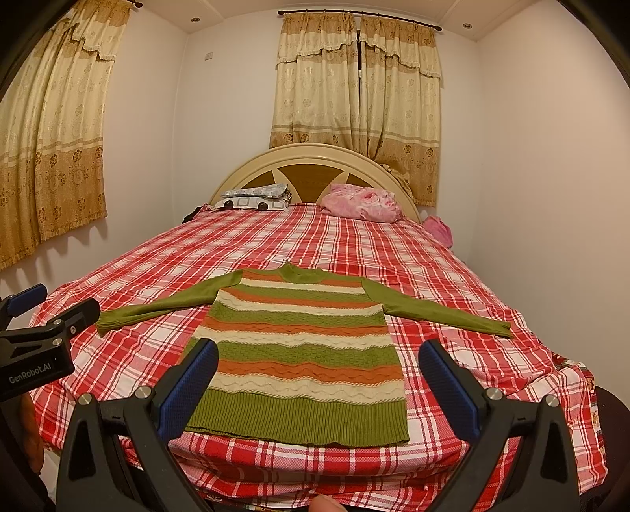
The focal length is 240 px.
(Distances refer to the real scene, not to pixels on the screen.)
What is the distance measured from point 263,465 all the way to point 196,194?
2.40m

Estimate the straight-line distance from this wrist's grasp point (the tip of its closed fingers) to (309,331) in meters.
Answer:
0.36

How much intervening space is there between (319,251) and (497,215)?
173.3 cm

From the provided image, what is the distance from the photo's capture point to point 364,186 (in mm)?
1915

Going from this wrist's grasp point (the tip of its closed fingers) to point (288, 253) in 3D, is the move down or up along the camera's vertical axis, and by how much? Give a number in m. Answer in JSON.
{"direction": "up", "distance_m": 0.106}

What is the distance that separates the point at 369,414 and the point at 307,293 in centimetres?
38.7

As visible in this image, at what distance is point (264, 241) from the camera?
42.02 inches

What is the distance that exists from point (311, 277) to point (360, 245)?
0.42 meters

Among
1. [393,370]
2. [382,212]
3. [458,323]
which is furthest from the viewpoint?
[382,212]

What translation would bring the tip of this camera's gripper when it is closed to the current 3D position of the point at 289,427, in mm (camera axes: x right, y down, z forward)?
(-39, 181, 156)

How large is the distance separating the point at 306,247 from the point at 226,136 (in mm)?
1644

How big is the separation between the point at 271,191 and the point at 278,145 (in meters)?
0.50

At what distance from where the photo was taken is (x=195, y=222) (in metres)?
1.36

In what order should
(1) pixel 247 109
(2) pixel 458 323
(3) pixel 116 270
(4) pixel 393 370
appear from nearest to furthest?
(4) pixel 393 370
(2) pixel 458 323
(3) pixel 116 270
(1) pixel 247 109

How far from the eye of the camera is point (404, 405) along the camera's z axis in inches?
12.25

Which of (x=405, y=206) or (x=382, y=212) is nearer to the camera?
(x=382, y=212)

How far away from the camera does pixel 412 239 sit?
124.8 cm

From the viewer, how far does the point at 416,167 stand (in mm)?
1842

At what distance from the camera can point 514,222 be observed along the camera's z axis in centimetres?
138.4

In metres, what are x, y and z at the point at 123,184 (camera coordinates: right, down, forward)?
(-1.560, -0.700, 1.388)

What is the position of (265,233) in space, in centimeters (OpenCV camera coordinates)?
(-25.6, -18.4, 116.5)

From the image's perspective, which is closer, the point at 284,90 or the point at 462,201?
the point at 284,90

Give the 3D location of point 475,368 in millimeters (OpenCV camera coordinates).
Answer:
(305, 189, 367)

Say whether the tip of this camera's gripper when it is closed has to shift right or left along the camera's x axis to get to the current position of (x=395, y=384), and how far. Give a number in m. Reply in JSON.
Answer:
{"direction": "right", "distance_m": 0.128}

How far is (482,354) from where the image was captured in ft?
1.34

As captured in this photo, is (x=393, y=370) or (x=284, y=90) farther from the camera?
(x=284, y=90)

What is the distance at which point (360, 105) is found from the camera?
1665mm
